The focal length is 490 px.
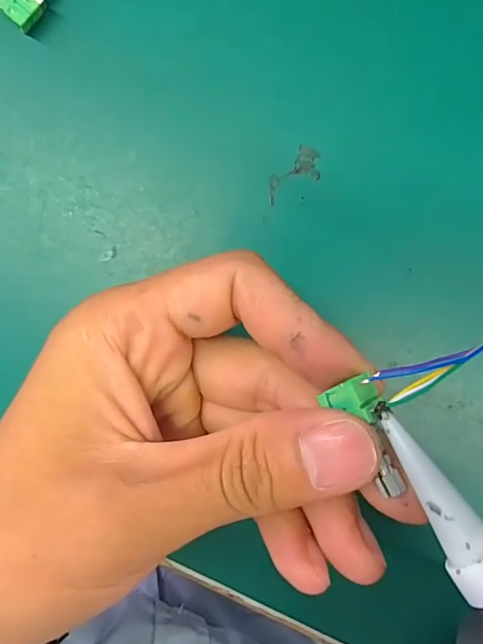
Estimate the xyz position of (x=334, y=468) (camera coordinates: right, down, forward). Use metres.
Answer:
(0.021, 0.033, 0.112)

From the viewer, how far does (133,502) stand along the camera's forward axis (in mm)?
115

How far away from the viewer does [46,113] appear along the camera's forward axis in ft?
0.597

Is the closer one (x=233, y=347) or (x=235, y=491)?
(x=235, y=491)

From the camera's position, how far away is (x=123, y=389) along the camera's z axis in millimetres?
129

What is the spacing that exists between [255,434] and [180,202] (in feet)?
0.330

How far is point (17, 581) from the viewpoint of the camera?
11.5 cm

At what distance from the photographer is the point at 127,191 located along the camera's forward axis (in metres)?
0.184

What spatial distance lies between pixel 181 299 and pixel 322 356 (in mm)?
40

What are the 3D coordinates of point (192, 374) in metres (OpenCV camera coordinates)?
(-0.015, 0.015, 0.146)

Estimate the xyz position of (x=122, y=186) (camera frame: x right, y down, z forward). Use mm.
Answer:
(-45, -52, 184)

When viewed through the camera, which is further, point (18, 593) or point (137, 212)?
point (137, 212)

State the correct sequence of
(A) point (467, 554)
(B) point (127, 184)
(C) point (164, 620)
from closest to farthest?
(A) point (467, 554) → (B) point (127, 184) → (C) point (164, 620)

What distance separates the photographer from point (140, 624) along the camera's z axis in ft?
0.876

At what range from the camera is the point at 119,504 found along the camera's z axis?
115mm

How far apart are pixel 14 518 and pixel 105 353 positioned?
44mm

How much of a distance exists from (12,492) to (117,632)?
18.5cm

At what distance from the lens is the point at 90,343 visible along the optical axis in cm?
12.8

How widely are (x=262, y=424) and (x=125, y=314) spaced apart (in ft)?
0.151

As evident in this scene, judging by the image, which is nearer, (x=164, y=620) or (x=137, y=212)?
(x=137, y=212)

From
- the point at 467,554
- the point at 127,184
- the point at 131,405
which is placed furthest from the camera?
the point at 127,184

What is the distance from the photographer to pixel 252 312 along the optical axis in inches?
5.16
